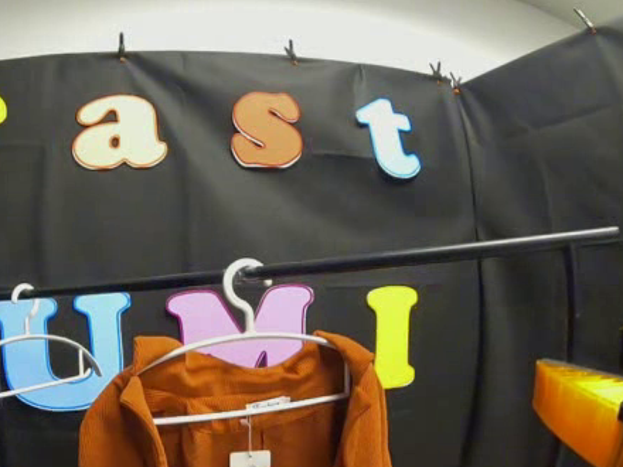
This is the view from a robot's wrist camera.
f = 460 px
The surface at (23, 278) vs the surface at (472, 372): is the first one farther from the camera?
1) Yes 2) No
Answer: 2
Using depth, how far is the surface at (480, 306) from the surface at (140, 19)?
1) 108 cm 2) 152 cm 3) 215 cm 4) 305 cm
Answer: 2
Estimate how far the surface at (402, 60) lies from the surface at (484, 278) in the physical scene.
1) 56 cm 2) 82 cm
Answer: 2
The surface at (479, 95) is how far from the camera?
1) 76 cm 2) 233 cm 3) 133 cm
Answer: 3
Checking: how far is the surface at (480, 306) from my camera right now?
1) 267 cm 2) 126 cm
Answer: 2
